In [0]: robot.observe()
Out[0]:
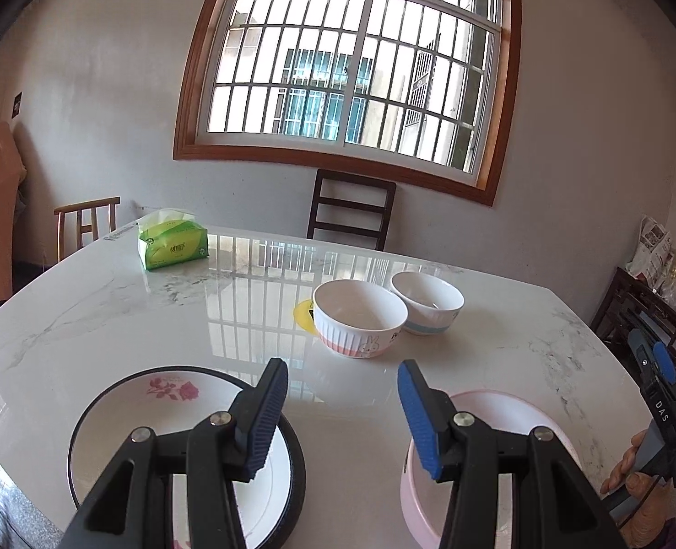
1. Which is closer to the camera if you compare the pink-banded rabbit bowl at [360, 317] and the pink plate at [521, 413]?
The pink plate
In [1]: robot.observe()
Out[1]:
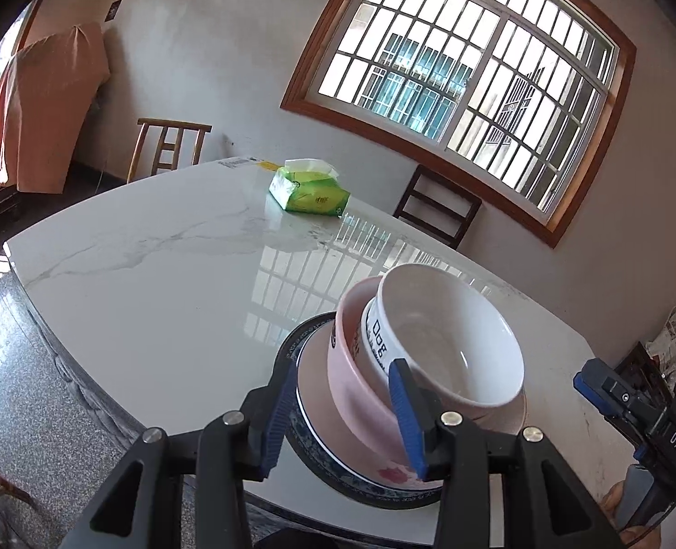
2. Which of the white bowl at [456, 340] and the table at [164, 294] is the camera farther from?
The table
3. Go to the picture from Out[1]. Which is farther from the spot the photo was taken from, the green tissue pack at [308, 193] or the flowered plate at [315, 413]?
The green tissue pack
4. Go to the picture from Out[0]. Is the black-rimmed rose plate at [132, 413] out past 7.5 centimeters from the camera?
Yes
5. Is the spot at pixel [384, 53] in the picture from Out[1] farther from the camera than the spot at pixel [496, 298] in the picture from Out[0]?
Yes
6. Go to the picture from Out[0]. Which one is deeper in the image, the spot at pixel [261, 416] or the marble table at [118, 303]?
The marble table at [118, 303]
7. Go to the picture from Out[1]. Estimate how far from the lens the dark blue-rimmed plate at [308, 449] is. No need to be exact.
15 centimeters
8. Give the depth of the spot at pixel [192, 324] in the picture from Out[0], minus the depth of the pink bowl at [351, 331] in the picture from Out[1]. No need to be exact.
17 centimeters
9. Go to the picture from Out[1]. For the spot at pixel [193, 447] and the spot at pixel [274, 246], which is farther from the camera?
The spot at pixel [274, 246]
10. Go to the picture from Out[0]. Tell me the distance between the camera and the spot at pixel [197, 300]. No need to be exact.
38 centimeters
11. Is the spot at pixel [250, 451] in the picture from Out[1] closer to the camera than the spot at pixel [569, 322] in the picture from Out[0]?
Yes
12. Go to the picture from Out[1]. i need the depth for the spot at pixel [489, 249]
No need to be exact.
125 centimeters
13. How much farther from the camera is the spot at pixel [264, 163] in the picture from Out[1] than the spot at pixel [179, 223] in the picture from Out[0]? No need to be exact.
27 centimeters
